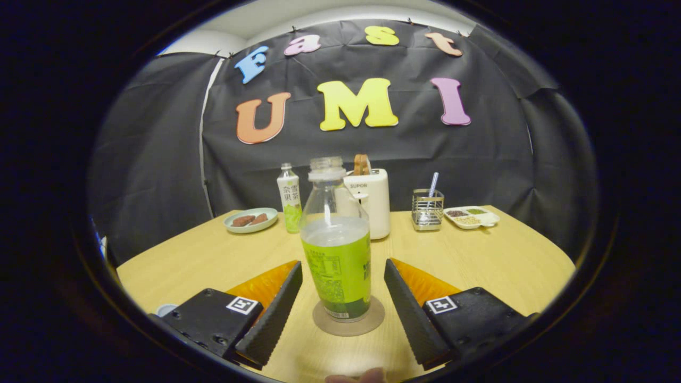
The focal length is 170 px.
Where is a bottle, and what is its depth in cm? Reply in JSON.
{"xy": [334, 219], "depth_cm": 13.4}
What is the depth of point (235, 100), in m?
0.672
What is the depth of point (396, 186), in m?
0.677
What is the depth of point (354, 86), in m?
0.612
